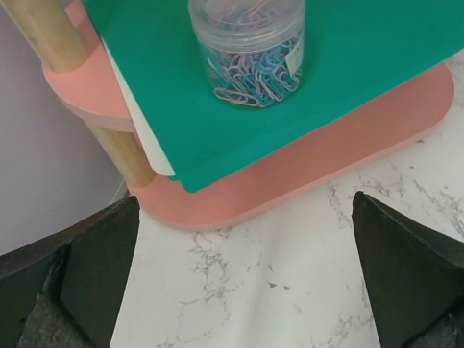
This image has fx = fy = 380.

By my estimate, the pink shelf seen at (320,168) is 0.385 metres from the camera.
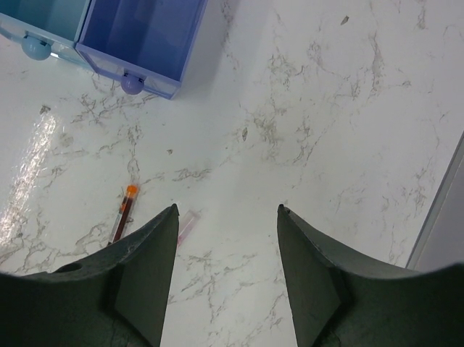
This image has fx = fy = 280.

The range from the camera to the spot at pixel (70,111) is 0.263 metres.
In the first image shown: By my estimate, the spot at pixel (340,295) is 0.346 metres from the camera.
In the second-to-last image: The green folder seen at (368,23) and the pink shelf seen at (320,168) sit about 0.176 metres from each other.
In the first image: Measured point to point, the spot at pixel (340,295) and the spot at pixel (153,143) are 0.234 metres apart.
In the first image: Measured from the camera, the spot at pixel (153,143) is 0.213 metres away.
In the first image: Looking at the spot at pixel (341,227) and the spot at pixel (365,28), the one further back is the spot at pixel (341,227).
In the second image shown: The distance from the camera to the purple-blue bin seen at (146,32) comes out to 0.268 metres.
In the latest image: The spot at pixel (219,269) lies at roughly 0.315 metres from the camera.
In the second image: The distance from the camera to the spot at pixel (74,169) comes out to 0.269 metres.
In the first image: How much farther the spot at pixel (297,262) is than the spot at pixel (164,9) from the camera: 0.094 metres.
